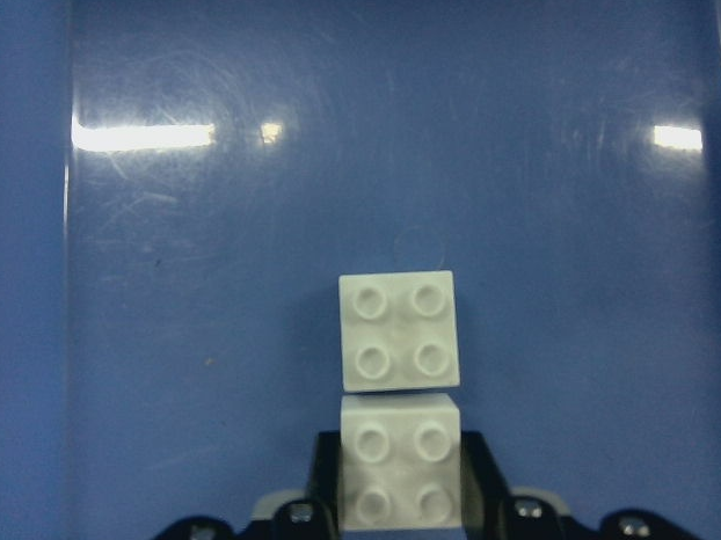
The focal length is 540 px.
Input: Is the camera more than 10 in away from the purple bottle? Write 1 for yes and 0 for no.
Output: Not in the image
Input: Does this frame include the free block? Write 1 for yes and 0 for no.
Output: 1
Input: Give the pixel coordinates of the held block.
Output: (400, 462)
